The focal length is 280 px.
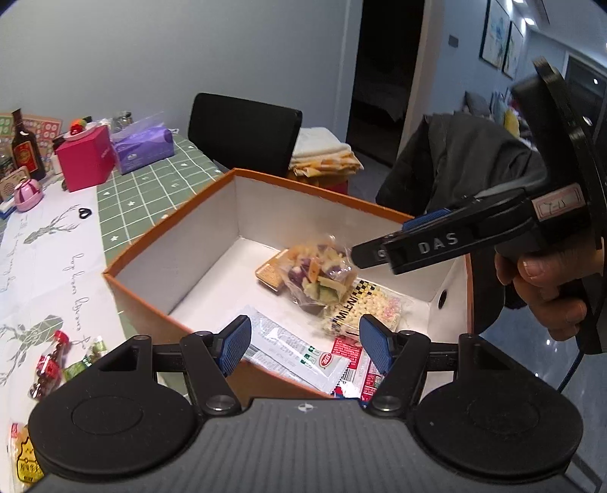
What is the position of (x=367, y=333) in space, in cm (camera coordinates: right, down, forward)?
(3.0, 3.8, 13.1)

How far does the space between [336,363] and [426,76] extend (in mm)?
2299

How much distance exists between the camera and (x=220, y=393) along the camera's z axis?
6.4 centimetres

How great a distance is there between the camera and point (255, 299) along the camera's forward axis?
1.101 feet

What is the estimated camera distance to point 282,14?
2.638 ft

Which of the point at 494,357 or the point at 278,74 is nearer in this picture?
the point at 494,357

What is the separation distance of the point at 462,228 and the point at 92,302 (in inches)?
16.34

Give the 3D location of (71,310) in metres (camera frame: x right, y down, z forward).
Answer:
(-0.323, 0.079, 0.286)

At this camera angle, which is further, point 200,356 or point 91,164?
point 91,164

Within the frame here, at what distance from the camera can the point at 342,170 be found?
0.96m

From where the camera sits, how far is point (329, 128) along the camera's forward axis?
52.96 inches

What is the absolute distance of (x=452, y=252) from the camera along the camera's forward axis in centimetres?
12.9

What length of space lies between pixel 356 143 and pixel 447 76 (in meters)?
1.11

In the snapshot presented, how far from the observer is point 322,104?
1218 millimetres

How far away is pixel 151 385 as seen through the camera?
61 millimetres

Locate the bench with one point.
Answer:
(49,243)

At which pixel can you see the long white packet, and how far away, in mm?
[288,347], 282 mm

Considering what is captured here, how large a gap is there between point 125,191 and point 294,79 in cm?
87.4

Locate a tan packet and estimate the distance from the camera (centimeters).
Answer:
(270, 271), 34.5 centimeters

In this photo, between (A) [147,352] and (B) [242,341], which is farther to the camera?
(B) [242,341]

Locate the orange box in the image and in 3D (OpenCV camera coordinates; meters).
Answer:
(137, 283), at (-0.165, 0.029, 0.242)
